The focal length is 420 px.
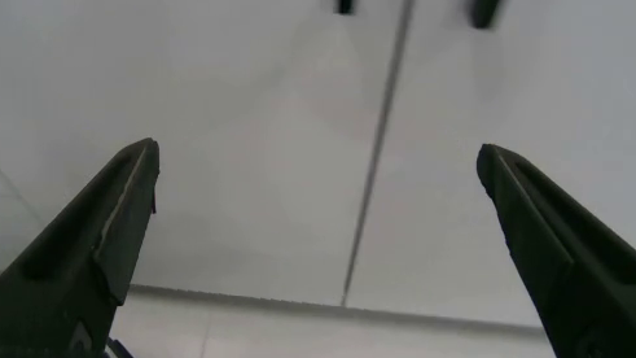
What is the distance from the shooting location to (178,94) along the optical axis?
13.08 inches

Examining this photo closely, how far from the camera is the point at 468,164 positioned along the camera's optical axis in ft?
1.24

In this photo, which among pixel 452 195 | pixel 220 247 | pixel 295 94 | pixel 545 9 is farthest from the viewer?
pixel 220 247

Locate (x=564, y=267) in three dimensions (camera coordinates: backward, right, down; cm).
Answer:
(-9.0, 5.0, 1.8)

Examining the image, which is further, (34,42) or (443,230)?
(443,230)

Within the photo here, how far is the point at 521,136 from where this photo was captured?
0.35m

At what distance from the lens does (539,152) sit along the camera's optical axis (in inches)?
14.23

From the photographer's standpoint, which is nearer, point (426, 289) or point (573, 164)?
point (573, 164)

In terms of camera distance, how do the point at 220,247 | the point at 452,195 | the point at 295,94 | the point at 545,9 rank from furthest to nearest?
the point at 220,247
the point at 452,195
the point at 295,94
the point at 545,9

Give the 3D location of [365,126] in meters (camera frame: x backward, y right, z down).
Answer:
(-0.352, 0.039, -0.044)

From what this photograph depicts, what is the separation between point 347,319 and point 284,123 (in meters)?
0.37

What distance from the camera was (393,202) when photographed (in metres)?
0.43

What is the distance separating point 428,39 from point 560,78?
100mm

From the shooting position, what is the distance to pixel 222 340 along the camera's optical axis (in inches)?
23.58

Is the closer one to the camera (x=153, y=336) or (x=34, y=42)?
(x=34, y=42)

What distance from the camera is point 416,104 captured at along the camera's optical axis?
0.33m

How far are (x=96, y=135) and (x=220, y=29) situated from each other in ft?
0.57

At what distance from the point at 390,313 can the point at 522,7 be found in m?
0.46

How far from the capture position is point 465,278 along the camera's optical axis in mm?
523

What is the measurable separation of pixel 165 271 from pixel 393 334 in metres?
0.33

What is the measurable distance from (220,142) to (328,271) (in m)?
0.25

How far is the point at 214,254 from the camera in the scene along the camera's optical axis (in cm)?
53.6

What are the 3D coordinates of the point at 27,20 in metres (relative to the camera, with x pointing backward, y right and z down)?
(-0.280, -0.206, -0.113)
